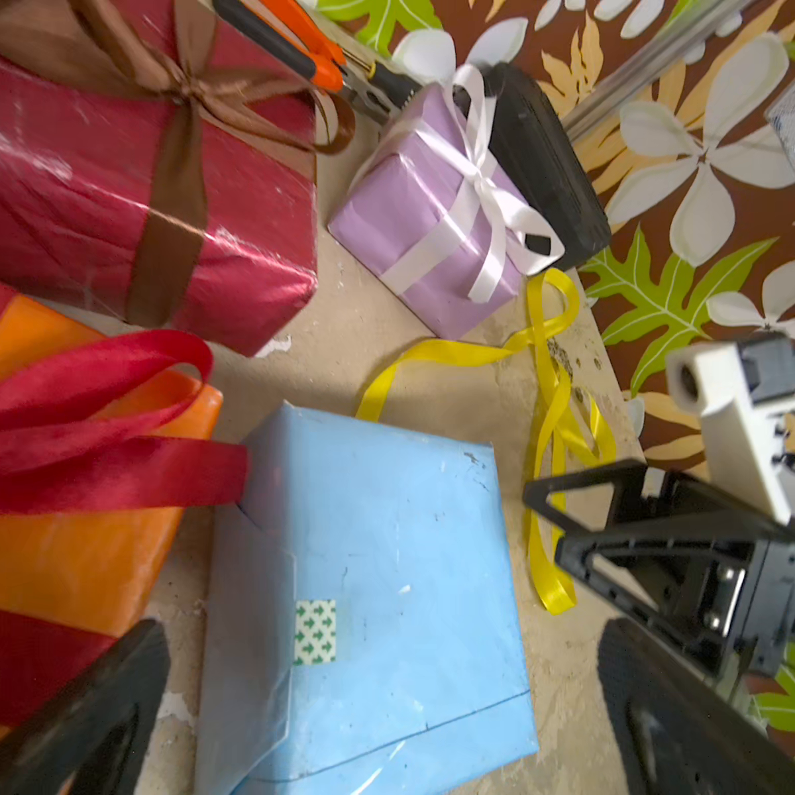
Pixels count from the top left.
[request] Is the tied white bow at pixel (510, 216)'s pixel column index in the image higher than the red ribbon at pixel (51, 468)'s?
[reply] Yes
[request] If you cut the photo vertically between the tied white bow at pixel (510, 216) and the tied brown bow at pixel (69, 40), would the tied brown bow at pixel (69, 40) be on the right-hand piece?
[reply] No
[request] If the two were slid sideways, each keeping its distance from the camera, until they overlapped in the picture, which of the tied brown bow at pixel (69, 40) or the yellow ribbon at pixel (462, 354) would be partly hidden?
[reply] The yellow ribbon
[request] A robot reported the yellow ribbon at pixel (462, 354) as the less distant object compared with the red ribbon at pixel (51, 468). Was that report accurate?
[reply] No
[request] If you had to point to where the tied brown bow at pixel (69, 40) isn't, would you point right or left of centre?
[reply] Right
